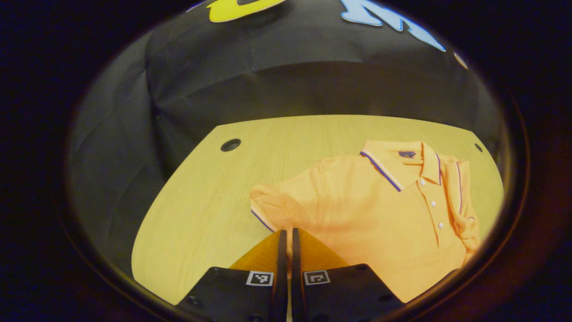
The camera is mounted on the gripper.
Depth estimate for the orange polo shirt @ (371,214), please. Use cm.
15.4 cm
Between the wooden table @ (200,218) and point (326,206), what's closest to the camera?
point (326,206)
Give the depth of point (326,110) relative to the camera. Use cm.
41.3 cm
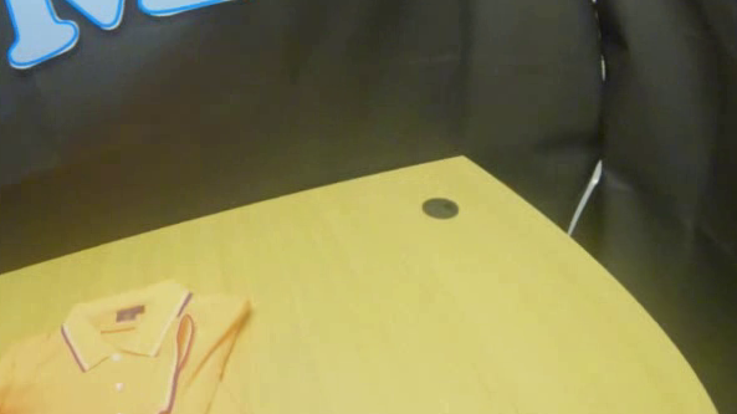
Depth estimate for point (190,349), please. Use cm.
36.3 cm
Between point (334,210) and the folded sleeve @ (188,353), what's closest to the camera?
the folded sleeve @ (188,353)
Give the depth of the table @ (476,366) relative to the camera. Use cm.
34.7 cm
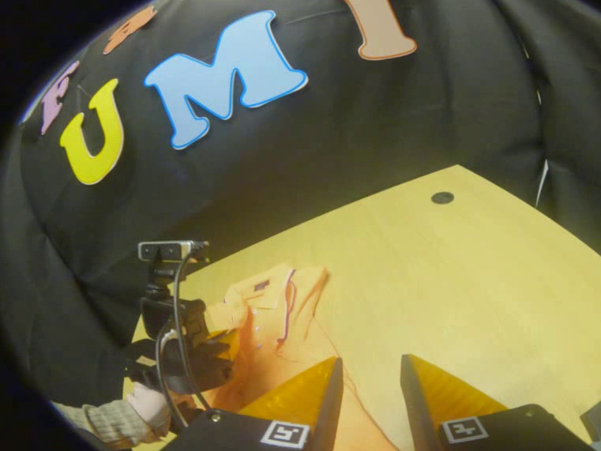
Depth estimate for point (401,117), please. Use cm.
56.3 cm
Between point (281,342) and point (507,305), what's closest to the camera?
point (507,305)
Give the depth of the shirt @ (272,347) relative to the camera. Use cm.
37.6 cm
